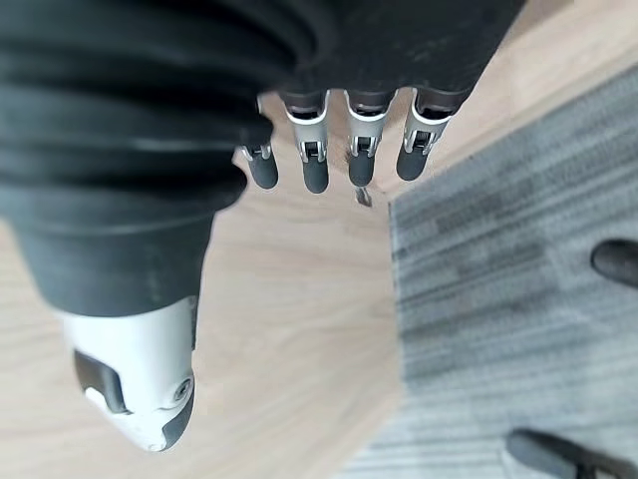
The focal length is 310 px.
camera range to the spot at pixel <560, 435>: 50.6 centimetres
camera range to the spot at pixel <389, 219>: 64.9 centimetres
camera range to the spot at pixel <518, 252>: 53.8 centimetres
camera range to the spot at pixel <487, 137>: 53.6 centimetres
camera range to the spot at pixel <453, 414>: 59.9 centimetres
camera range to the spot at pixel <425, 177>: 61.3 centimetres
